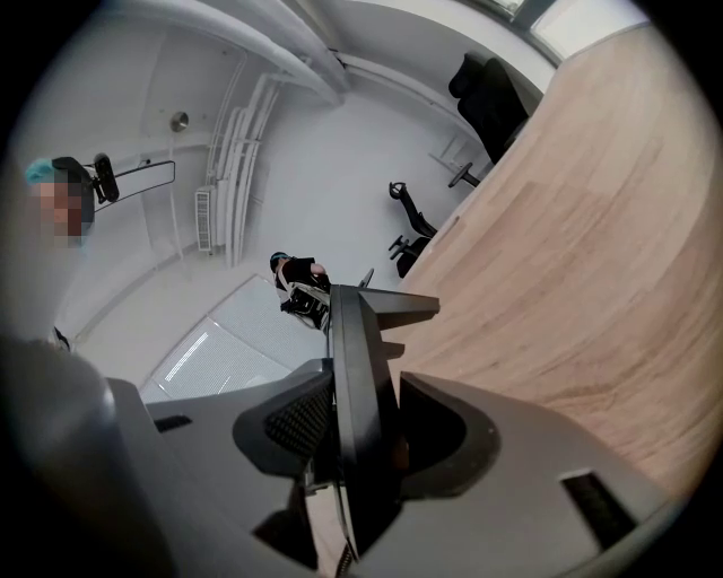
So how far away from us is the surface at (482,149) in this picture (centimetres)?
Its depth is about 123.5 cm.
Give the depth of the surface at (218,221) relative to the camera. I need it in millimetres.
Roughly 1809 mm.
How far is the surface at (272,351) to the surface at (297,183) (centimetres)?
Somewhere around 225.4 cm.
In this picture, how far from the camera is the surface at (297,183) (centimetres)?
197.4 cm.
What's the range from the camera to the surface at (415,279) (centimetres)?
The surface at (415,279) sits about 46.7 cm away.
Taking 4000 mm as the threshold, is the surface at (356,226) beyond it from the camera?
no
